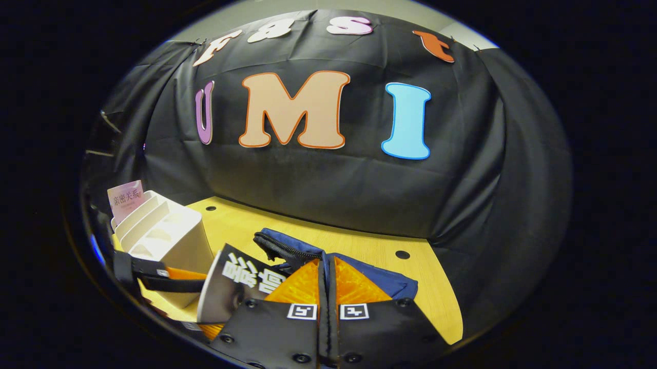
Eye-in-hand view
Prompt: Which one's nearer, the spot at column 407, row 124 or the spot at column 198, row 248?
A. the spot at column 198, row 248 B. the spot at column 407, row 124
Response: A

Prompt: Report the depth difference of the spot at column 375, row 70 with respect to the spot at column 286, row 299.
A. 0.32 m B. 0.07 m C. 0.03 m D. 0.15 m
Response: A

Prompt: Range to the spot at column 419, row 96?
A. 0.40 m B. 0.21 m C. 0.76 m D. 1.44 m
Response: A

Prompt: Camera distance of the spot at column 384, row 72?
A. 0.69 m B. 2.17 m C. 0.39 m D. 1.22 m
Response: C

Prompt: So how far away from us is the spot at column 343, row 180 in this picture?
A. 0.23 m B. 0.37 m C. 0.60 m
Response: C

